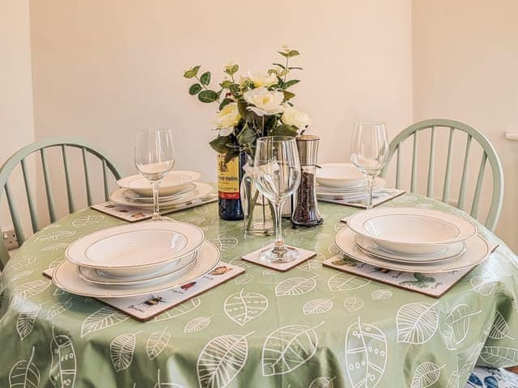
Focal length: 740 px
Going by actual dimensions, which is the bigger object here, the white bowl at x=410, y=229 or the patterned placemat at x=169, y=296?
the patterned placemat
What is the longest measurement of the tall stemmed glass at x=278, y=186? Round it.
about 0.2 m
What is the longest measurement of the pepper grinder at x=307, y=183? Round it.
about 0.2 m
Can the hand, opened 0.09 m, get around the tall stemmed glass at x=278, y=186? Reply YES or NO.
YES
